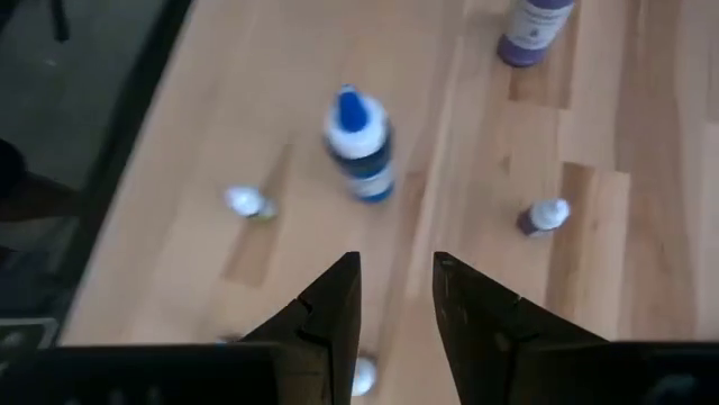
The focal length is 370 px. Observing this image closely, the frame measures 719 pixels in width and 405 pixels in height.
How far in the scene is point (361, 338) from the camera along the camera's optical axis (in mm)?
235

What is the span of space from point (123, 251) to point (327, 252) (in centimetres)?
15.2

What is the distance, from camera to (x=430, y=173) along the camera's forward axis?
0.256m

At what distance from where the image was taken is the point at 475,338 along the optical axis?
0.240 feet

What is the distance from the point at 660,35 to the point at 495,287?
0.986 ft

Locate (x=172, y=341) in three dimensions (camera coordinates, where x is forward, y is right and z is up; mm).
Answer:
(245, -131, -93)

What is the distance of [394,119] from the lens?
0.882 ft

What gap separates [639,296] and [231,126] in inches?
11.93

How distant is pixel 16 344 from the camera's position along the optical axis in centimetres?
22.4

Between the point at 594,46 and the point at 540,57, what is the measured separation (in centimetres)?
4.6

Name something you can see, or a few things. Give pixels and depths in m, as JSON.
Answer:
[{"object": "blue bottle", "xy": [362, 159], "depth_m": 0.178}]

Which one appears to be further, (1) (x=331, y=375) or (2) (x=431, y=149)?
(2) (x=431, y=149)

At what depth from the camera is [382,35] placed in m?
0.288

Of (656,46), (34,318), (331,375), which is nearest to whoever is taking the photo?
(331,375)

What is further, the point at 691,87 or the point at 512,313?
the point at 691,87

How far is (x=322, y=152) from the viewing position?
0.268m

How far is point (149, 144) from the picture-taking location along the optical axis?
0.283m

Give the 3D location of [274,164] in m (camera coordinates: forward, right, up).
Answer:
(0.269, -0.067, 0.029)
